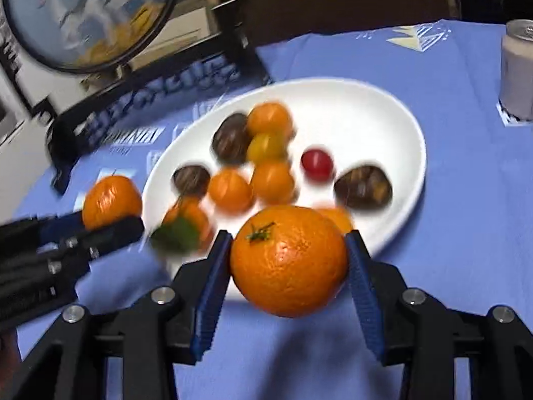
From the camera's point of view, is the red tomato at 317,164 or the blue tablecloth at 514,241 farther away?
=> The red tomato.
Ignore everything else; how wide is the red tomato at 317,164? (Unit: inches)
=> That'd be about 1.0 inches.
What's the spatial distance between the can at 531,70 and the red tomato at 317,164? (Unit: inches)
=> It comes to 8.6 inches.
